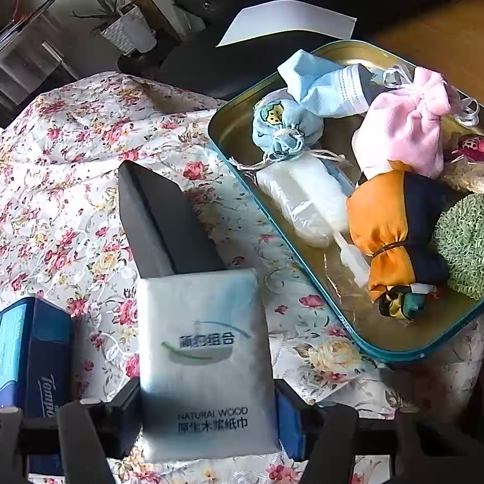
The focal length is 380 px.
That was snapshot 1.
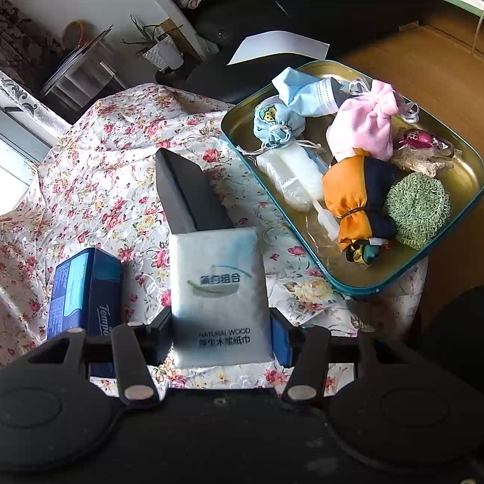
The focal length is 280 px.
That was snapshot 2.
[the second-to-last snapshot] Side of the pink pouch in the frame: right.
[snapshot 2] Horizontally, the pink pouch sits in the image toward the right.
